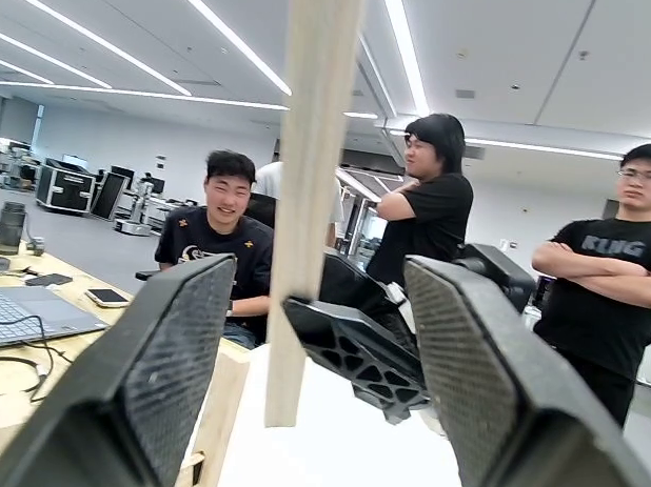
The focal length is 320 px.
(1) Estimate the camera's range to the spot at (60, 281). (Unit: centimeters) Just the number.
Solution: 104.6
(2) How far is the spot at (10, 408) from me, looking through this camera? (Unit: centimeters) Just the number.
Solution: 47.5
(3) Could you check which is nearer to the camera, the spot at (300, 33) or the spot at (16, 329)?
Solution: spot at (300, 33)
